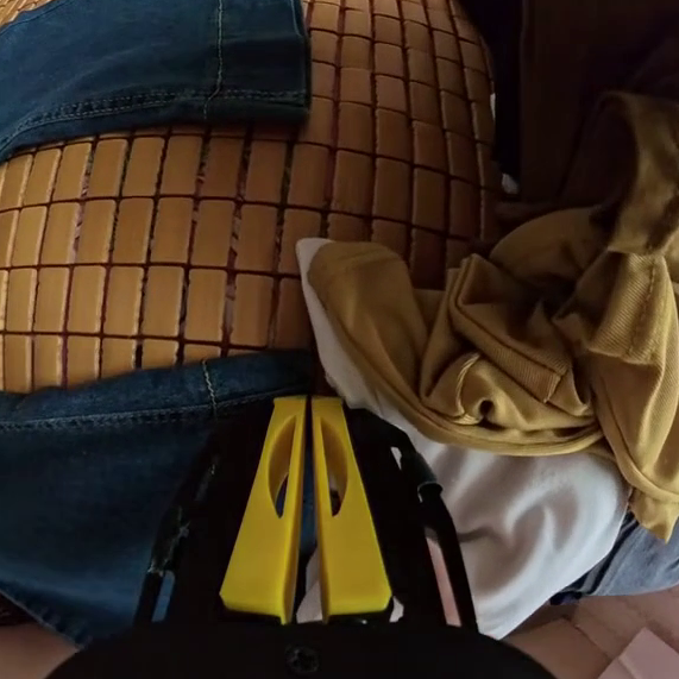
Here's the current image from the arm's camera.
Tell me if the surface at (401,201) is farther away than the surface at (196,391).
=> yes
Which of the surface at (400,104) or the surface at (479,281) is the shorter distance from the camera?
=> the surface at (479,281)
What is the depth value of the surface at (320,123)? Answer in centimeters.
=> approximately 19.1cm
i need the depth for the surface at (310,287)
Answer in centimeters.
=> approximately 16.3cm
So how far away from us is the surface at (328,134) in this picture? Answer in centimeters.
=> approximately 19.2cm
